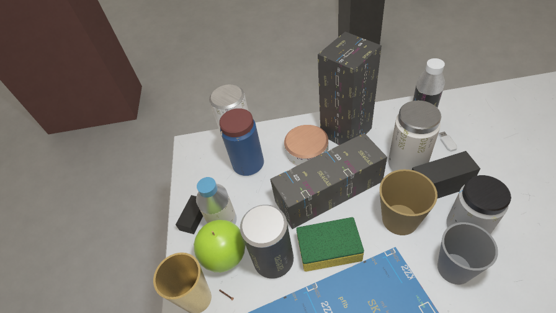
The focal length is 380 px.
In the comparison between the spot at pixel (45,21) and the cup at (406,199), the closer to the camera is the cup at (406,199).
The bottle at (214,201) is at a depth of 590 millimetres.
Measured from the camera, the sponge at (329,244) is 580 millimetres away.
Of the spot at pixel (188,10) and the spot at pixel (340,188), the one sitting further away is the spot at pixel (188,10).
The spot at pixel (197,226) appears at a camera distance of 664 millimetres.
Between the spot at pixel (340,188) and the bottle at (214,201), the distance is 207 millimetres.
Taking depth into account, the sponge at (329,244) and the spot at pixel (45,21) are 1415 millimetres apart.
